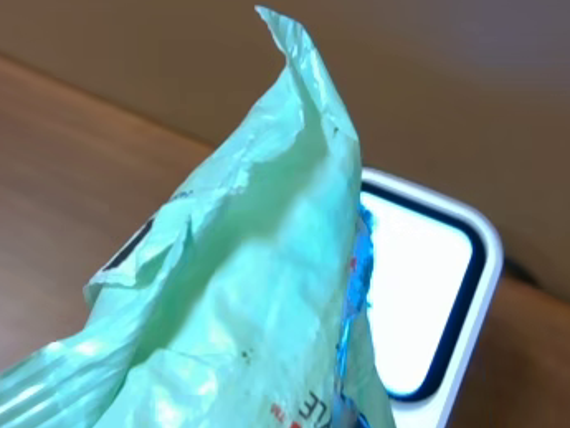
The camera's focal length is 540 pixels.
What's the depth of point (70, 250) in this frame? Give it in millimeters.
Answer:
316mm
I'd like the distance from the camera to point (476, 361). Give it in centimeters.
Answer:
30.0cm
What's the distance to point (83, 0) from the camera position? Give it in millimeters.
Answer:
332mm
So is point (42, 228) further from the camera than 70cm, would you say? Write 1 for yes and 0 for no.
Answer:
0
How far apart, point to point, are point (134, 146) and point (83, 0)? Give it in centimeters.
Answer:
9.8cm
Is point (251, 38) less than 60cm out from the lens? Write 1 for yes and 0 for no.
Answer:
1
